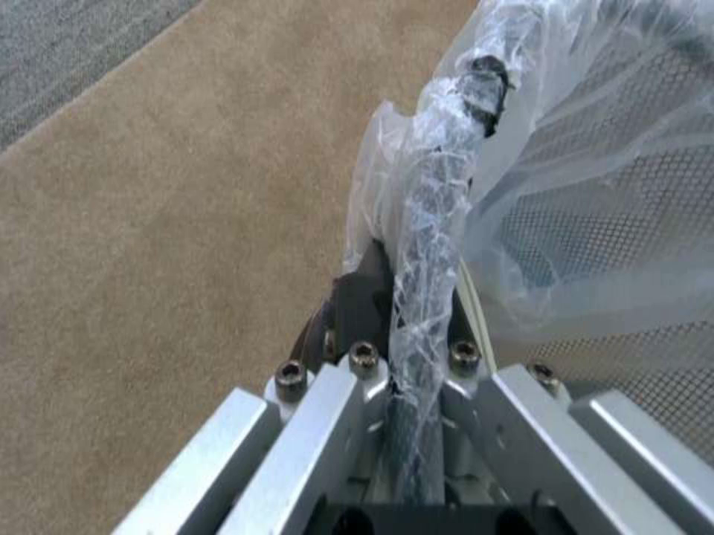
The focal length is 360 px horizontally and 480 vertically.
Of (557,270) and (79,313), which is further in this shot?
(79,313)

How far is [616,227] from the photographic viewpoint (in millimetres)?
195

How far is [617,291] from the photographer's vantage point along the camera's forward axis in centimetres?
20.5

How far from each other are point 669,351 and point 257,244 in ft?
1.374

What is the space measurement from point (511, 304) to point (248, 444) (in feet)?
0.690

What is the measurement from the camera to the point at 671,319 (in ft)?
0.620

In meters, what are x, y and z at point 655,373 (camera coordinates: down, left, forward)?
(0.043, -0.161, 0.197)

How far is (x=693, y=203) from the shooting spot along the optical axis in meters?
0.168

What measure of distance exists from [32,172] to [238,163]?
23.7 centimetres

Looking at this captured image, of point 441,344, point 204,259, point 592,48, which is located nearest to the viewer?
point 441,344

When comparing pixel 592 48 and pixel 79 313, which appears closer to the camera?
pixel 592 48

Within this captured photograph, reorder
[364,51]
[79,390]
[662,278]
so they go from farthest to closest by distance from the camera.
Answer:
1. [364,51]
2. [79,390]
3. [662,278]

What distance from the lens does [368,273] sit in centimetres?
12.6

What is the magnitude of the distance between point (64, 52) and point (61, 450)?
408 millimetres

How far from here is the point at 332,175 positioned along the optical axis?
554 millimetres

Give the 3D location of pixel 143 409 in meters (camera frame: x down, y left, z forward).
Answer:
(0.110, 0.228, 0.377)

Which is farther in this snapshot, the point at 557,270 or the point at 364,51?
the point at 364,51

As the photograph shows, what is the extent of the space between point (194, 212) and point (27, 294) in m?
0.182

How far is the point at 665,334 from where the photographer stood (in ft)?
0.631

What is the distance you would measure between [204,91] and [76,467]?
0.396 metres

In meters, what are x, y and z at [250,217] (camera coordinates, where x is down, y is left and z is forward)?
(-0.053, 0.148, 0.490)

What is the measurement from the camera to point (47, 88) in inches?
18.59

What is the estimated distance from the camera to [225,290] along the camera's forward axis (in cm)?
44.6
